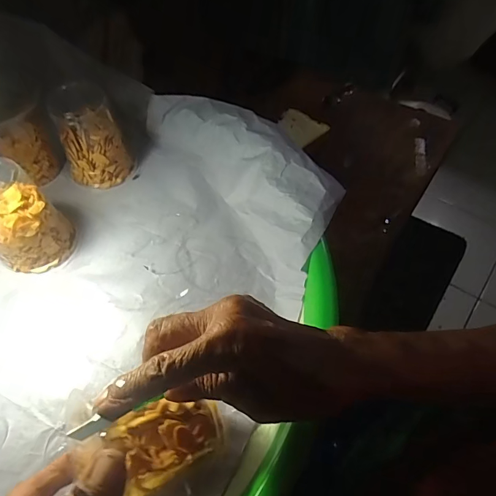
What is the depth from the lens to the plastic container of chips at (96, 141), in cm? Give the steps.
Edge pixels: (71, 81), (110, 188)
True size across the view ≈ 12.3 cm
Apparent size = √((110 - 71)² + (188 - 81)²) = 114 px
Focal length ≈ 390 px
Distance = focal length · true size / apparent size = 390 · 12.3 / 114 = 42.1 cm
